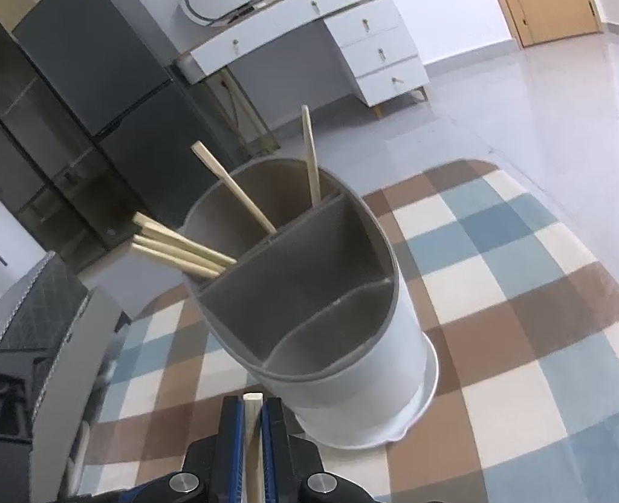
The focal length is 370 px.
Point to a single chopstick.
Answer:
(254, 473)

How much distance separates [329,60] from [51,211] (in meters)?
1.839

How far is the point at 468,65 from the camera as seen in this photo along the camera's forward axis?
194.8 centimetres

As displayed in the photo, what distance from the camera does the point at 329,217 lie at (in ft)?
0.721

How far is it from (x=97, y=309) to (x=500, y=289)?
1127 mm

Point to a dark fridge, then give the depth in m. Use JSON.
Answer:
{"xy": [117, 73], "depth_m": 1.383}

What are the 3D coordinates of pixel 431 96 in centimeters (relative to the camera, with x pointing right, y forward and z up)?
(64.6, 175.4, 81.5)

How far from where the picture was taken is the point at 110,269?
1.948 m

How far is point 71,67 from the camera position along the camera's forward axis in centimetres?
131.7

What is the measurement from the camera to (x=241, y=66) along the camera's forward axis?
195.6cm

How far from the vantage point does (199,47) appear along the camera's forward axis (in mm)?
1422

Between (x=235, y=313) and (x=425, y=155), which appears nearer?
(x=235, y=313)

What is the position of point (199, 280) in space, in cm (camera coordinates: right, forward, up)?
(-6.6, 21.7, -1.7)

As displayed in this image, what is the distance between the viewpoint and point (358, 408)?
203 mm

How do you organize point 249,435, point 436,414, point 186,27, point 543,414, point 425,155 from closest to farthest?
point 249,435
point 543,414
point 436,414
point 425,155
point 186,27

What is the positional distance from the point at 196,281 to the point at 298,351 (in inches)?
2.93

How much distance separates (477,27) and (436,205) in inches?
86.41

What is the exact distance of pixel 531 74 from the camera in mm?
1533

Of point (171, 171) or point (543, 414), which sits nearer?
point (543, 414)
